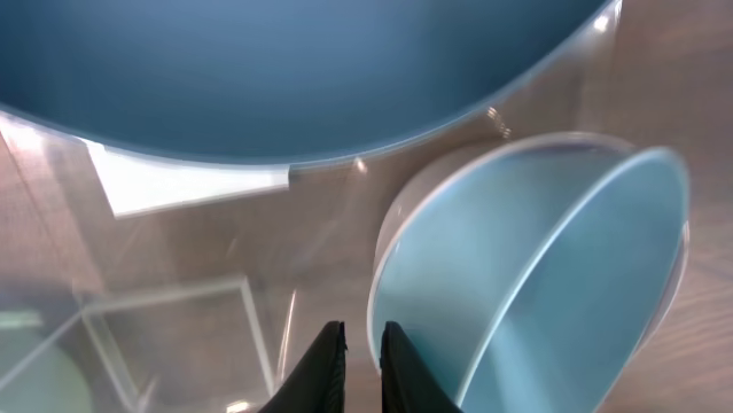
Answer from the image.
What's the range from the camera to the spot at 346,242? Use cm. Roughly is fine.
18 centimeters
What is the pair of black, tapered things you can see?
They look like the tips of my own gripper's fingers.
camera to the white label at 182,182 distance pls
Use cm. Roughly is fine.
15 centimeters
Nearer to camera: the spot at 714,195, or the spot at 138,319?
The spot at 138,319
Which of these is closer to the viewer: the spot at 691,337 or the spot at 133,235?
The spot at 133,235
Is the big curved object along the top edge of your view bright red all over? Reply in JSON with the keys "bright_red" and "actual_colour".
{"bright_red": false, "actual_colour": "dark blue"}
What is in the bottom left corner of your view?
Something clear with straight edges, with a blurry greenish thing by it
